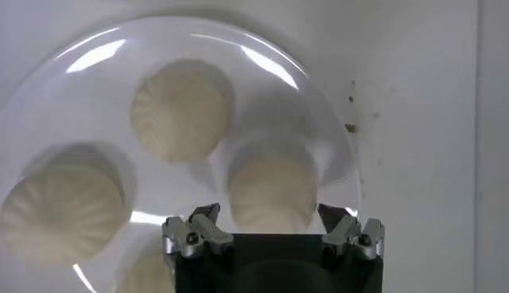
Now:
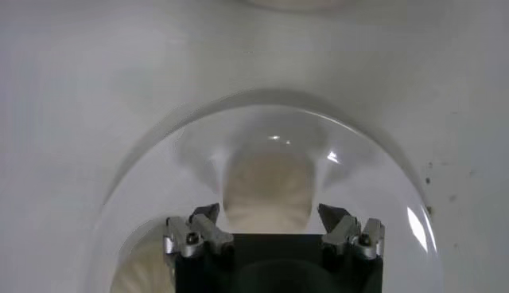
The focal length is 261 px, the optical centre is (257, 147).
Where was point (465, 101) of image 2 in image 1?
[385, 18]
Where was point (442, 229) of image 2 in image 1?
[366, 147]
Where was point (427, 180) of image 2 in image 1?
[350, 99]
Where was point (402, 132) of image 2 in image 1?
[322, 51]
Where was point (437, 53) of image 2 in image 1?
out of view
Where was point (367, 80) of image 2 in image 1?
out of view
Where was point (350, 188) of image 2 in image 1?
[269, 106]
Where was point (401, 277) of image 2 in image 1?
[325, 194]
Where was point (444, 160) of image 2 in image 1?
[365, 78]
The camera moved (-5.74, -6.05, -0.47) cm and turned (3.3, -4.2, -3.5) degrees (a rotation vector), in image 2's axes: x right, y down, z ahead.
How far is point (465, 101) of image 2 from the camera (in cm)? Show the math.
Match in image 1: (385, 18)
Lens distortion: small
Without the rotation = (385, 18) rotated by (-3.3, 4.2, 3.5) degrees = (413, 40)
Shift in y = 40 - 101 = -61 px
Pixels from centre = 40 - 147 = -107 px
Depth = (focal length × move down - pixels from centre × move ahead) / shift = (261 × (-6.05) - (-107) × (-0.47)) / (-61) = (-1579.05 - 50.29) / (-61) = -1629.34 / (-61) = 26.7 cm
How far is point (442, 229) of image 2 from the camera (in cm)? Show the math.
Match in image 1: (366, 147)
Lens distortion: small
Without the rotation = (366, 147) rotated by (-3.3, 4.2, 3.5) degrees = (389, 170)
Shift in y = 170 - 229 = -59 px
Pixels from centre = 170 - 147 = 23 px
Depth = (focal length × move down - pixels from centre × move ahead) / shift = (261 × (-6.05) - 23 × (-0.47)) / (-59) = (-1579.05 - (-10.81)) / (-59) = -1568.24 / (-59) = 26.6 cm
